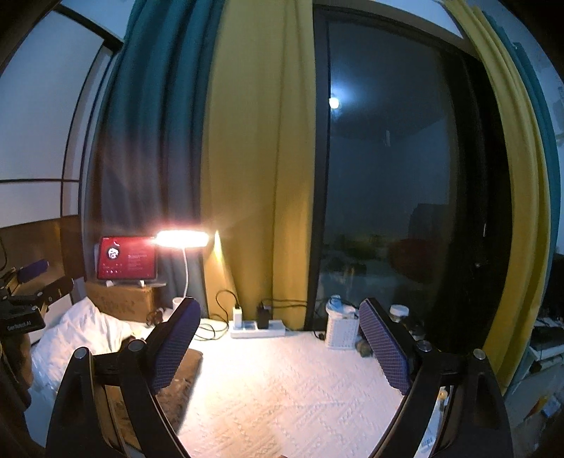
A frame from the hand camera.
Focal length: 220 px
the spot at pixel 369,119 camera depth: 67.4 cm
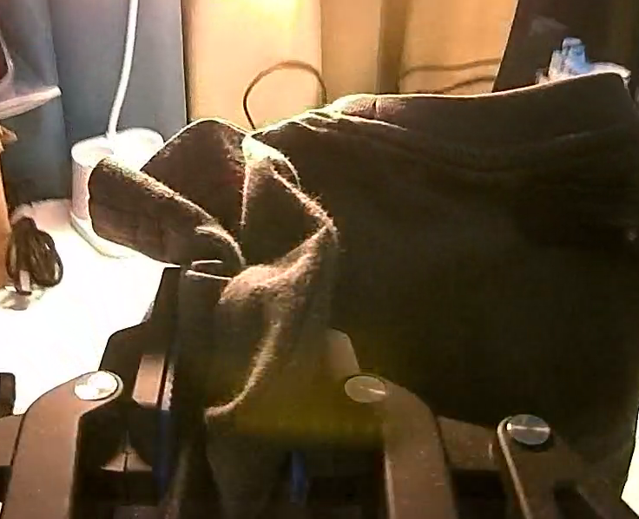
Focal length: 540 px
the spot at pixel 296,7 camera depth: 41.1 cm
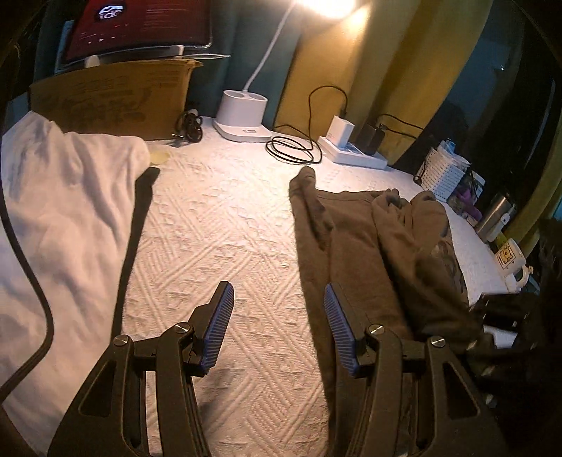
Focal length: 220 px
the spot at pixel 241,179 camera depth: 26.8 cm
